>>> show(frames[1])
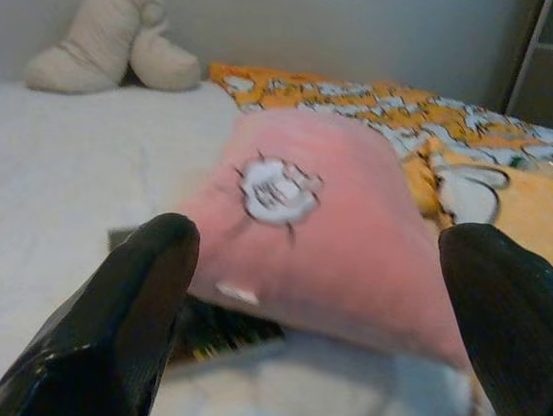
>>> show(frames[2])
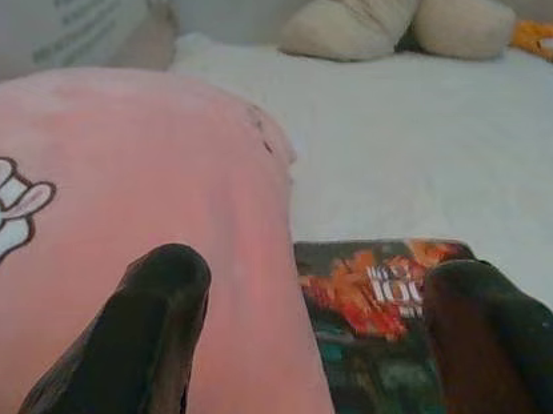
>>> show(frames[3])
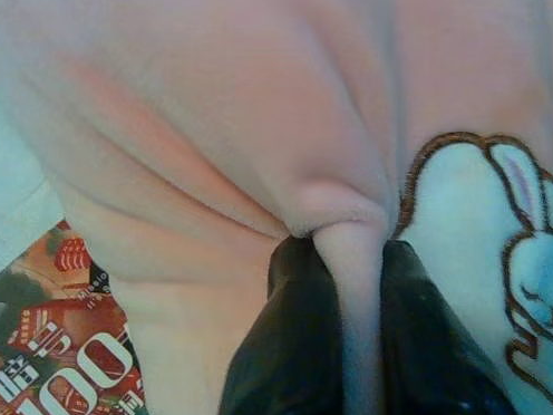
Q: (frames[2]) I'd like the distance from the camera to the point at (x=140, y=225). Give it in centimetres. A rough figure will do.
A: 25 cm
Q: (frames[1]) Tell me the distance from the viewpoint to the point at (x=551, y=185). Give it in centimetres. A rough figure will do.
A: 52 cm
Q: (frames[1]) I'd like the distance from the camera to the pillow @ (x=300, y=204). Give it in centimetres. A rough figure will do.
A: 31 cm
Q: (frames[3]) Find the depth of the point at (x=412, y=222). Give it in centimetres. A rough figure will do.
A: 10 cm
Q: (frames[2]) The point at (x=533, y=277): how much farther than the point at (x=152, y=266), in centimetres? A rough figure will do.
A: 35 cm
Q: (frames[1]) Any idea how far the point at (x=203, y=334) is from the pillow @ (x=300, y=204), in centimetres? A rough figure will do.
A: 14 cm
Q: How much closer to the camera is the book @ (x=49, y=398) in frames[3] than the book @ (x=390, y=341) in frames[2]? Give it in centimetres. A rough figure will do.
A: 15 cm
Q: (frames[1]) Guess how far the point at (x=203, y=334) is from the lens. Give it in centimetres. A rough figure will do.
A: 33 cm
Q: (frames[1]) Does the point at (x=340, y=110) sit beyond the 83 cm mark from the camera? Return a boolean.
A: True
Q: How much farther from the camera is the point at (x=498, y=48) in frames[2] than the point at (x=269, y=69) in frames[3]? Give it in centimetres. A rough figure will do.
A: 105 cm
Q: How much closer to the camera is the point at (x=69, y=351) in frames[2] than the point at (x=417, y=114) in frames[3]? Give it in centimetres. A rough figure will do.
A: 4 cm
